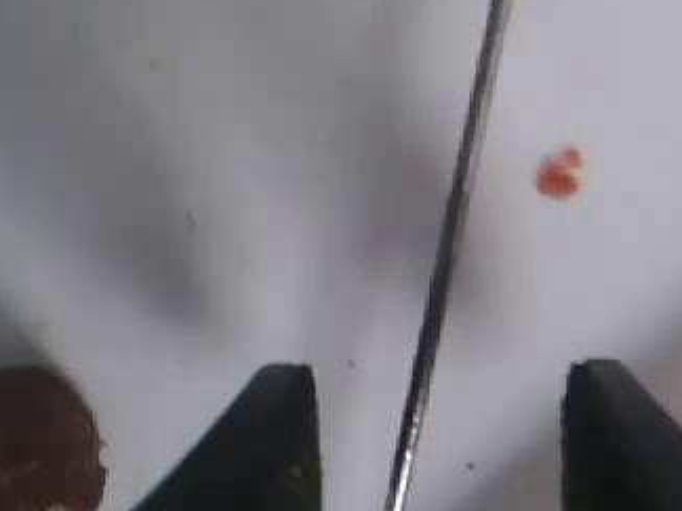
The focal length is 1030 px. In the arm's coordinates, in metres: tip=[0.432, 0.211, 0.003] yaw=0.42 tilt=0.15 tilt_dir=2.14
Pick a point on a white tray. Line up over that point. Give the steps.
White tray: pixel (148, 87)
Going straight down, the gripper lands at: (445, 384)
Gap right in the picture ≈ -0.037 m
Gap up in the picture ≈ 0.039 m
Picture right, in the arm's axes = (cos(yaw), sin(yaw)) = (cos(0.42), sin(0.42)) = (0.913, 0.408)
Picture up, in the arm's axes = (-sin(yaw), cos(yaw)) = (-0.408, 0.913)
Move = gap right * picture right + gap up * picture up = -0.037 * (0.913, 0.408) + 0.039 * (-0.408, 0.913) = (-0.050, 0.021) m
Goal = tip + move = (0.432, 0.211) + (-0.050, 0.021) = (0.382, 0.232) m
Length of the move = sqrt((-0.050)^2 + 0.021^2) = 0.054 m
Lined up before moving (within 0.02 m)? 0.054 >= 0.02, so no
